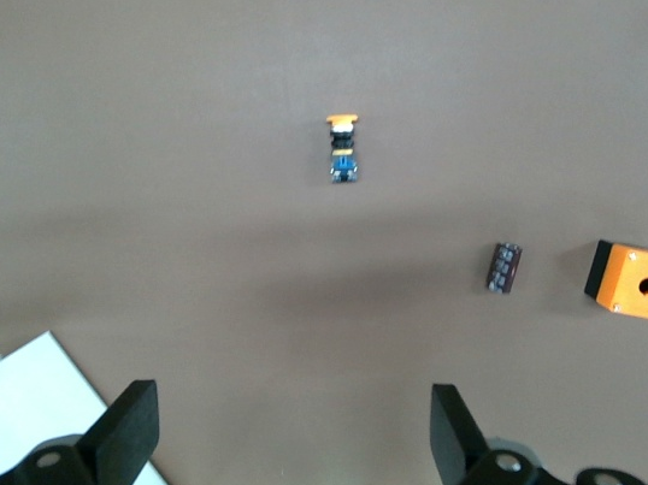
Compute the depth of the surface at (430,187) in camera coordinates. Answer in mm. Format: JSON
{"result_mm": 597}
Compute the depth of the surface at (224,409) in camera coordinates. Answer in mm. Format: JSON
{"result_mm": 681}
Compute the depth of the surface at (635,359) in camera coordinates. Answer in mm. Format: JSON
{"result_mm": 637}
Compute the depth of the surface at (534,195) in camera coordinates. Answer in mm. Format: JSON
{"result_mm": 593}
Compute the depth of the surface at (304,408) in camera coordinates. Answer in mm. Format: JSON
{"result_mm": 675}
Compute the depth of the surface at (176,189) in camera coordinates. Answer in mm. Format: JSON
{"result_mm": 612}
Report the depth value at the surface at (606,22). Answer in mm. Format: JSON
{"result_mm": 542}
